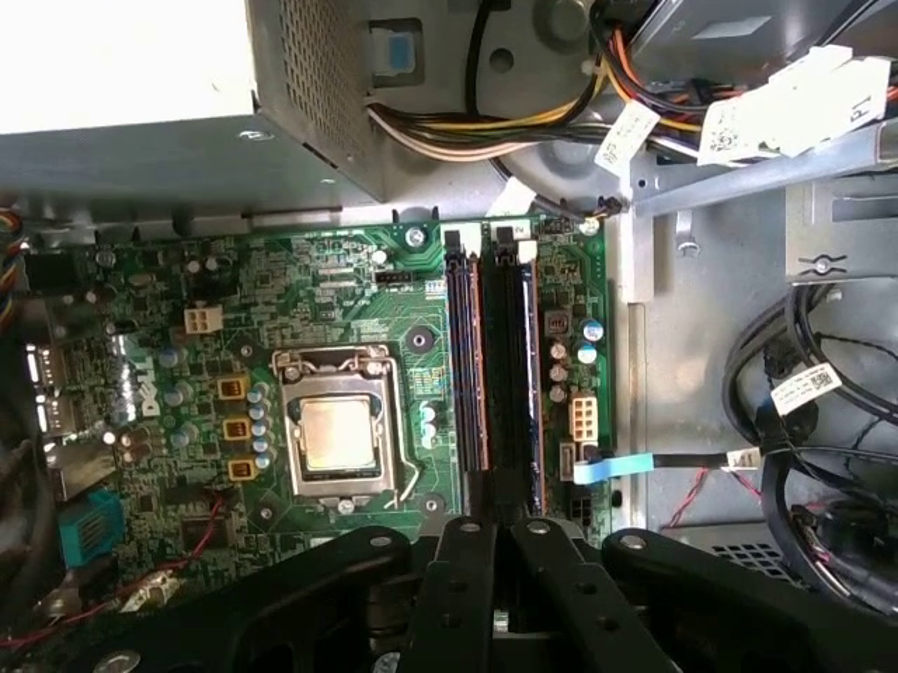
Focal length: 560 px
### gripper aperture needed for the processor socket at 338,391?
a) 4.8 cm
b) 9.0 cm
a) 4.8 cm

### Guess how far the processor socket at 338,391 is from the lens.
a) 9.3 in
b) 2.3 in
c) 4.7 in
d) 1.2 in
a) 9.3 in

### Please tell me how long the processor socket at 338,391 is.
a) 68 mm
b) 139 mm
a) 68 mm

